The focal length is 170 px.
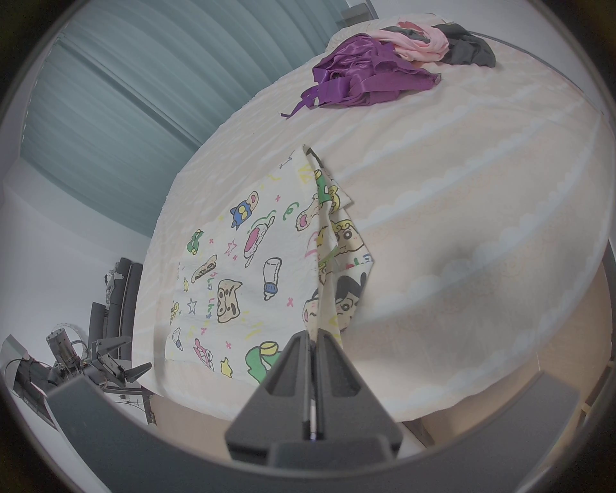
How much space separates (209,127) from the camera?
3.615 feet

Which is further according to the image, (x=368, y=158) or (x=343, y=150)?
(x=343, y=150)

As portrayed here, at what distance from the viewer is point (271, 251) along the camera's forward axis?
0.159 meters

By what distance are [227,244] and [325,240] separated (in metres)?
0.138

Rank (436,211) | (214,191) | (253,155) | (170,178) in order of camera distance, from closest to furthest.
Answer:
(436,211), (253,155), (214,191), (170,178)

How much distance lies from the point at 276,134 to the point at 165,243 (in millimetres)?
541

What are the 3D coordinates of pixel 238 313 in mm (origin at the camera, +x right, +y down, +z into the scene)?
(-69, 67, 153)

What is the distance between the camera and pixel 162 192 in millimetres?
1376

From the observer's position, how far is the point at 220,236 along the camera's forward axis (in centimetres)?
21.7

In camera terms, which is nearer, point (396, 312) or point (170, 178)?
point (396, 312)

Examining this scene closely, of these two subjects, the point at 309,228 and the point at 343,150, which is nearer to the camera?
the point at 309,228

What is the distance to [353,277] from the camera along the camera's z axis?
129 millimetres

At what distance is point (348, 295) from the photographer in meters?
0.126

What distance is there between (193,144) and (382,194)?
1.720 m

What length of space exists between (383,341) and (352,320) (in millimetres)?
29

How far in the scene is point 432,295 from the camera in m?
0.101

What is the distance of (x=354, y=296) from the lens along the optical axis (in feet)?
0.409

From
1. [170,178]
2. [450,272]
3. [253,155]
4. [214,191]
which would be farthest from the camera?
[170,178]

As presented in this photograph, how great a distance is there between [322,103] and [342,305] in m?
0.347

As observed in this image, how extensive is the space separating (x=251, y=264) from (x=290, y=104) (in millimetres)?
469

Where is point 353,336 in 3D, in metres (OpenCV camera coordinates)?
(0.036, 0.070, 0.117)

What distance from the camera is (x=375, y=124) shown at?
18.9 cm

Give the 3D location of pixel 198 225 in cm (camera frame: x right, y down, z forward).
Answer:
(-26.7, -5.3, 35.9)
